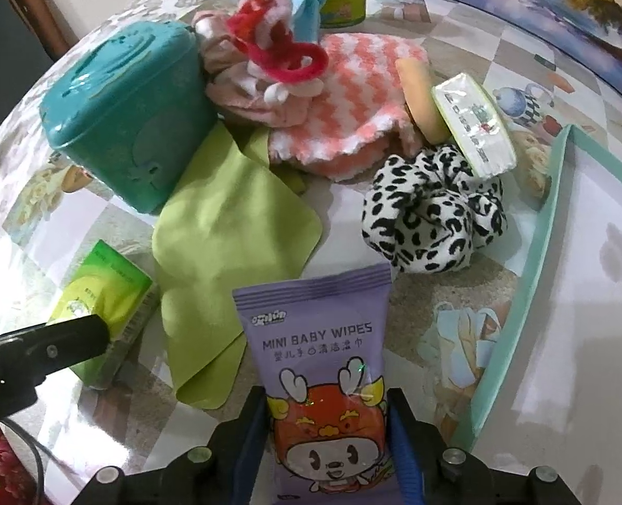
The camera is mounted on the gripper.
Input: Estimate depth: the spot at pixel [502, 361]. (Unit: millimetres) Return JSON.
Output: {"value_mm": 105}
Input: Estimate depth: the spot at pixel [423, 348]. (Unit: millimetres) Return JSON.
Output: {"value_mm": 134}
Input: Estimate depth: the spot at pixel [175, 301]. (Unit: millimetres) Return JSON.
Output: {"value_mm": 148}
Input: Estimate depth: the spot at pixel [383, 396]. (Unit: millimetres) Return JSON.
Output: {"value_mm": 99}
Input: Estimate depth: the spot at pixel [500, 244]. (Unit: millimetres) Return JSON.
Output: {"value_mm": 151}
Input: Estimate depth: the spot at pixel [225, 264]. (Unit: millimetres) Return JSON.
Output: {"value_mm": 155}
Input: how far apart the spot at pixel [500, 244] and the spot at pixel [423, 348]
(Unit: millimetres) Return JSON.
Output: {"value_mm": 73}
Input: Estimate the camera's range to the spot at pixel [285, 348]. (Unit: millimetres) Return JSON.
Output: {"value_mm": 110}
